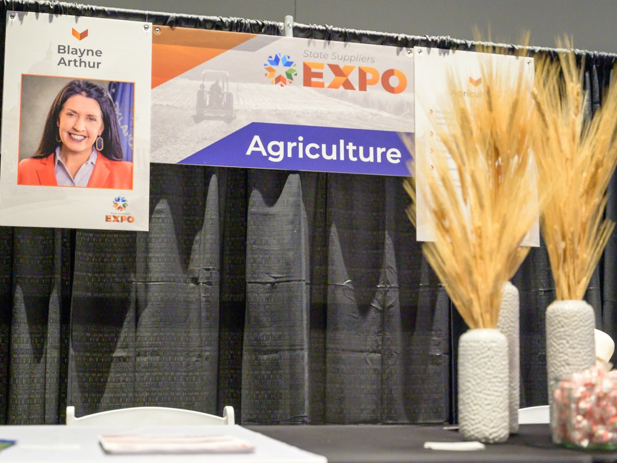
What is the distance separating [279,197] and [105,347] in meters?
0.89

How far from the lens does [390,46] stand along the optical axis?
3080mm

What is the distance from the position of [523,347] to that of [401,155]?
997 millimetres

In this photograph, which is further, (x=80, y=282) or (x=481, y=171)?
(x=80, y=282)

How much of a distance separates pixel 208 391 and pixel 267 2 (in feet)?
5.41

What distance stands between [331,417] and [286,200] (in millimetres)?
882

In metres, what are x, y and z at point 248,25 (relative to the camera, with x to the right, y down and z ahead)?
(-0.24, -0.83, 3.02)

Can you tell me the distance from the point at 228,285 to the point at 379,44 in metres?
1.19

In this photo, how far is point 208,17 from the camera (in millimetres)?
2979

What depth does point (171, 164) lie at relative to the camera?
114 inches

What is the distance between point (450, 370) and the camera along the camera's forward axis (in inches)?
124

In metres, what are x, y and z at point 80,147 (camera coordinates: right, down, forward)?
(-0.86, -0.32, 2.82)

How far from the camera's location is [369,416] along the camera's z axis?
2985mm

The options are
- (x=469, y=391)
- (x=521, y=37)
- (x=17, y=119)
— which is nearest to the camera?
(x=469, y=391)

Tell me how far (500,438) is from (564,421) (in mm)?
105

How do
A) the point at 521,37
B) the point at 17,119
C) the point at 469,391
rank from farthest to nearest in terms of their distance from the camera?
the point at 521,37, the point at 17,119, the point at 469,391

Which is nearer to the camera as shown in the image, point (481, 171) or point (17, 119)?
point (481, 171)

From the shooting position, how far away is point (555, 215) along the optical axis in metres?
1.19

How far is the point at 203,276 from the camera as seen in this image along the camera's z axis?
9.50 feet

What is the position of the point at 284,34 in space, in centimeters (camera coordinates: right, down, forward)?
(-10, -81, 306)

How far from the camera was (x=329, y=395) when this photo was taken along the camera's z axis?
9.76ft

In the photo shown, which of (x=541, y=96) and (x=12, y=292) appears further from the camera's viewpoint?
(x=12, y=292)

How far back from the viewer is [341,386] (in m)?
2.97
